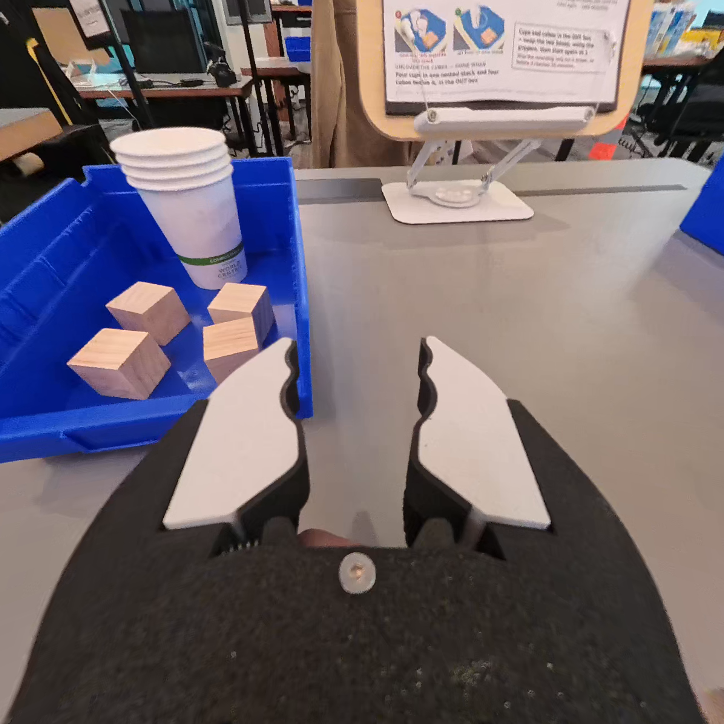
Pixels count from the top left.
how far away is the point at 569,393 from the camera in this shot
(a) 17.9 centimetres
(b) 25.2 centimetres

(b) 25.2 centimetres

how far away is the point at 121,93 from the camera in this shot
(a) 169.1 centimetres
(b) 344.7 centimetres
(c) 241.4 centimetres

(a) 169.1 centimetres

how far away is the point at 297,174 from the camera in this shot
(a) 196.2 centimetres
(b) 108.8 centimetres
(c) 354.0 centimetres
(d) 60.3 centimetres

(d) 60.3 centimetres

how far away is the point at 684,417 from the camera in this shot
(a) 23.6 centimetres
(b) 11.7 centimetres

(a) 23.6 centimetres

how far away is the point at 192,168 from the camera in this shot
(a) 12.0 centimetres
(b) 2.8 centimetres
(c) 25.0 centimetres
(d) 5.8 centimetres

(c) 25.0 centimetres

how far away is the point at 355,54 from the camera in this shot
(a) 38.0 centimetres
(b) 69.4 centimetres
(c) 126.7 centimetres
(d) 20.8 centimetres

(c) 126.7 centimetres

